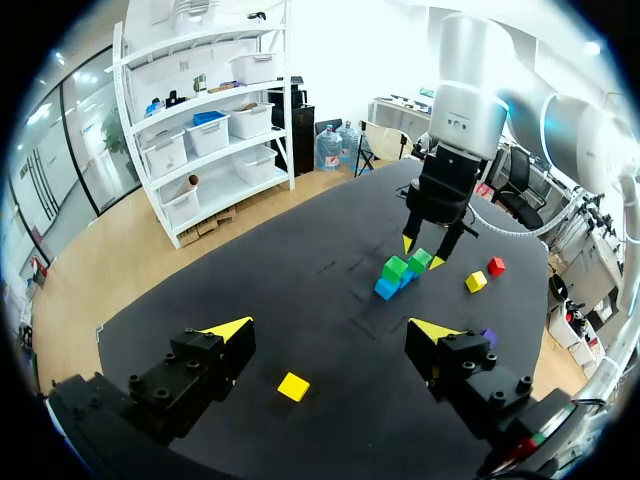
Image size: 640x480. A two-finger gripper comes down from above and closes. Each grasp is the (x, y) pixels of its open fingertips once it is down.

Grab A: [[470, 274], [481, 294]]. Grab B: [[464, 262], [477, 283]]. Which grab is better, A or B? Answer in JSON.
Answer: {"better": "A", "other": "finger_hits_object"}

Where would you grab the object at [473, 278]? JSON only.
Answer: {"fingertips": [[469, 271], [479, 299]]}

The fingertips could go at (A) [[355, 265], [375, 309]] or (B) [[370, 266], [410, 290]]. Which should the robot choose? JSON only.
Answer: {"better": "B", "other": "misses"}

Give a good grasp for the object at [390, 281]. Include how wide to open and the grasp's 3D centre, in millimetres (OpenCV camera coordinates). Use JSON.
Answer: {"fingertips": [[377, 269], [403, 288]], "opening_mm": 56, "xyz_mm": [101, 58, 339]}

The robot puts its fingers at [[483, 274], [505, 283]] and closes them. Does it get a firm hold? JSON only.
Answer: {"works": false, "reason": "misses"}

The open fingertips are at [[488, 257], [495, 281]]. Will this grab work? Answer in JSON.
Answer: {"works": true}

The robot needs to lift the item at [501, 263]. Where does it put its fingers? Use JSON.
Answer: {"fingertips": [[489, 259], [499, 279]]}

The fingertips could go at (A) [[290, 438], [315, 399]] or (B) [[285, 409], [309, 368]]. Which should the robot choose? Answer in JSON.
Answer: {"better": "B", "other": "misses"}

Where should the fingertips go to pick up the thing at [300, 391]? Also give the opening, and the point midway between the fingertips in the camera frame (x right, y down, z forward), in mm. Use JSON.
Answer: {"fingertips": [[278, 378], [312, 397]], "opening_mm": 52, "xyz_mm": [-46, 193, 232]}

